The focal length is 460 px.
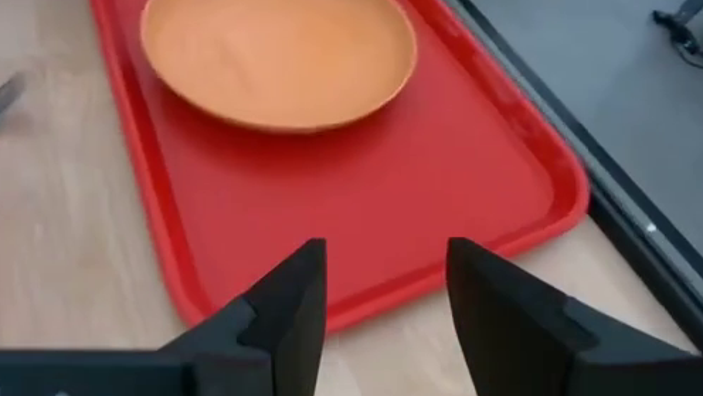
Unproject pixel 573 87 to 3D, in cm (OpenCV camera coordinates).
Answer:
(98.0, -49.0, 202.2)

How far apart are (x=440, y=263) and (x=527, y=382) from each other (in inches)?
10.65

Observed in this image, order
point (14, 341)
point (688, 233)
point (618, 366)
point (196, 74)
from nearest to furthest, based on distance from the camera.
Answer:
1. point (618, 366)
2. point (14, 341)
3. point (196, 74)
4. point (688, 233)

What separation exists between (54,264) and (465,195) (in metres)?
0.30

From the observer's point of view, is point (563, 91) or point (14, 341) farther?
point (563, 91)

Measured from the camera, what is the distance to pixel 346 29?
44.7 cm

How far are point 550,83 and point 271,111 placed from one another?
1.93 meters

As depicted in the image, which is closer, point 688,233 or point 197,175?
point 197,175

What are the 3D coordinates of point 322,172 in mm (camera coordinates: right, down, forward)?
(-23, -21, 366)

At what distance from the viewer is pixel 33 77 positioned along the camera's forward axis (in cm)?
36.5

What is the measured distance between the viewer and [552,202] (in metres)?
0.39

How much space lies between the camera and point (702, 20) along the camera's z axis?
2.50 m

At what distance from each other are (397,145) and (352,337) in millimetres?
169

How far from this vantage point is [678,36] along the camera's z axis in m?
2.42

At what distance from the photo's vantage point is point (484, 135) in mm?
422

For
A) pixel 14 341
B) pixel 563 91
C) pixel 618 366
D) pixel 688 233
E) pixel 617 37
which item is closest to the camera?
pixel 618 366

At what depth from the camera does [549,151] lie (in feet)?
1.35

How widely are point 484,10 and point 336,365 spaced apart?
2257mm

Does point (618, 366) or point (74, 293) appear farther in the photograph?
point (74, 293)

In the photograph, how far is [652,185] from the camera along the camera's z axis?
1.78m

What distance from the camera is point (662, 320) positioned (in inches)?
13.85

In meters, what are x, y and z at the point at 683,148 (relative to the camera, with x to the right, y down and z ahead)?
(1.400, -0.210, 1.941)

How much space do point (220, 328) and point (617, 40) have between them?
2.73 m
